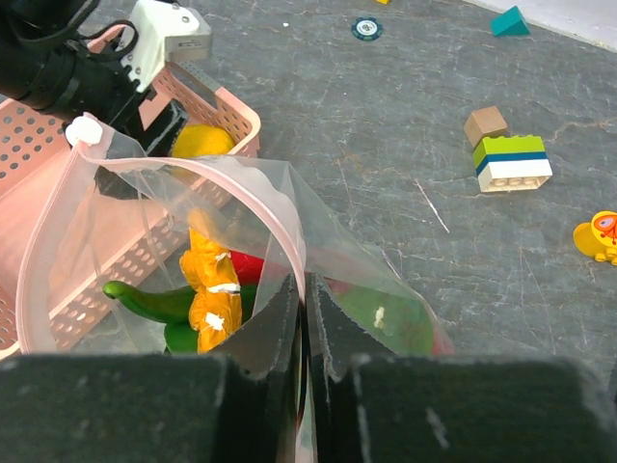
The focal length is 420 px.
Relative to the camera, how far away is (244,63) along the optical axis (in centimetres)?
52.2

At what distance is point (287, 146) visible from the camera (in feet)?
1.558

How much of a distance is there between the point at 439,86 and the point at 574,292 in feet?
0.909

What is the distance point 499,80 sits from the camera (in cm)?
51.1

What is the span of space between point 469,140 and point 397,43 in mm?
163

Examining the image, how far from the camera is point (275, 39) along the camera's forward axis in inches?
21.12

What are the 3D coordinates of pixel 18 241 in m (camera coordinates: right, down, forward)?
(-0.300, 0.011, 0.428)

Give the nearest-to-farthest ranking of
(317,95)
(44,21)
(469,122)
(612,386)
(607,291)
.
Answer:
(44,21)
(612,386)
(607,291)
(469,122)
(317,95)

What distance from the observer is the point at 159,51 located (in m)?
0.314

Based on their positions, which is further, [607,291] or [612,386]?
[607,291]

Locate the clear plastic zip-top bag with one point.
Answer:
[122,241]

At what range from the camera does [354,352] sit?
0.260 ft

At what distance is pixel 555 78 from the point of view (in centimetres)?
51.3

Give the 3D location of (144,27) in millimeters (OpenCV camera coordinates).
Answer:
(-126, -157, 319)

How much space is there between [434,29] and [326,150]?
0.775 feet

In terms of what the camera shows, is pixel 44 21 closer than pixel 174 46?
Yes

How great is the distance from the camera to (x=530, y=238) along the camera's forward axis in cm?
43.3

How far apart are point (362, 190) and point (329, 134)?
80 mm
